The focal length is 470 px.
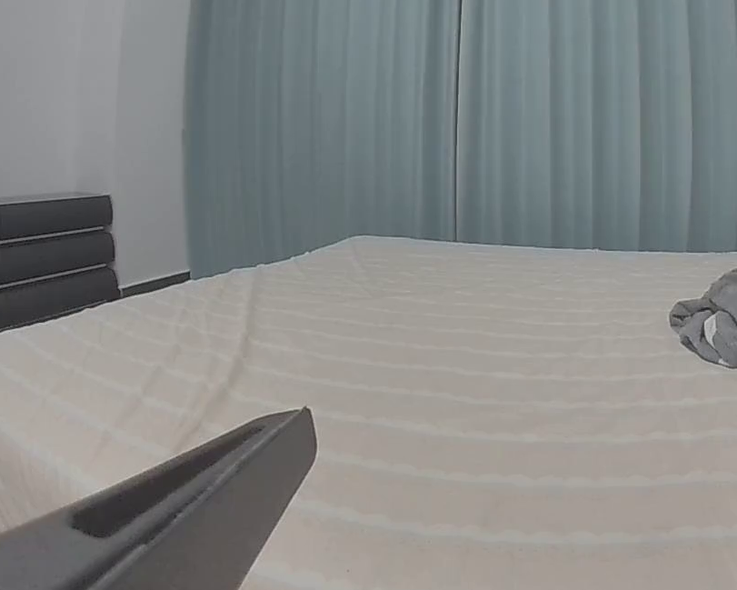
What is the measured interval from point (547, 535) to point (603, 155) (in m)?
1.648

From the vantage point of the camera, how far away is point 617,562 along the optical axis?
1.043 ft

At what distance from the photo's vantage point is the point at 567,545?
1.145 feet

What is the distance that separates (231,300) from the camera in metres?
1.053

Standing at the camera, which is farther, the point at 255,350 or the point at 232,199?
the point at 232,199

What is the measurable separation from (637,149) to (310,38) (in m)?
1.609

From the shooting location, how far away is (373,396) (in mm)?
629

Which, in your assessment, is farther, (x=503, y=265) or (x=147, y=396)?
(x=503, y=265)

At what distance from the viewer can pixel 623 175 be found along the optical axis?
1.603 metres

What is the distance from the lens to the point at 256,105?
2.338 m

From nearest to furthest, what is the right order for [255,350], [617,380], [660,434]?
1. [660,434]
2. [617,380]
3. [255,350]

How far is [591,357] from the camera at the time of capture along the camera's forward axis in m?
0.665

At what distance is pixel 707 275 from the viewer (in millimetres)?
1034

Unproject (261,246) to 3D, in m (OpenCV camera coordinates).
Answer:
(-0.556, -0.235, 2.508)

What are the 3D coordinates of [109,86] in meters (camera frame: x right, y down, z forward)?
(-1.357, -0.941, 2.198)

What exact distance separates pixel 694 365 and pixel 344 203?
1.797 metres

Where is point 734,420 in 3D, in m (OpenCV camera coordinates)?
(0.405, 0.171, 0.439)

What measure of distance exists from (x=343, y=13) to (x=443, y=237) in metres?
1.152

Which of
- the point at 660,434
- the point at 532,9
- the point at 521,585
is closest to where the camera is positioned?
the point at 521,585

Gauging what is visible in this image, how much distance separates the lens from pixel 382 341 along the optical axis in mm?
812

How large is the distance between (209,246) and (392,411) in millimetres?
2337

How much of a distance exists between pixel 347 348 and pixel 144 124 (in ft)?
7.227

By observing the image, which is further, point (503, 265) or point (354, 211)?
point (354, 211)
